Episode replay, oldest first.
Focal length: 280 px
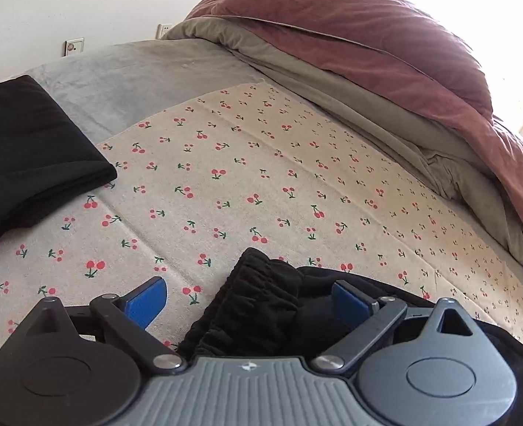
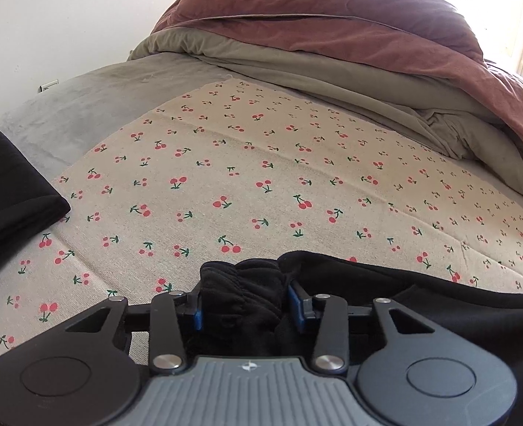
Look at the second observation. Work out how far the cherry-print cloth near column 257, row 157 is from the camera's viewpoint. approximately 25.3 cm
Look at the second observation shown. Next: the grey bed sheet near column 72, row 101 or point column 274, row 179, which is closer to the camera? point column 274, row 179
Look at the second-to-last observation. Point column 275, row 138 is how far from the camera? approximately 32.6 cm
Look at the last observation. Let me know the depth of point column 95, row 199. approximately 19.6 cm
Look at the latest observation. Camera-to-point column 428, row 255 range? approximately 19.6 cm
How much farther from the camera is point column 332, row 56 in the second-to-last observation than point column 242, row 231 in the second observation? 25.5 cm
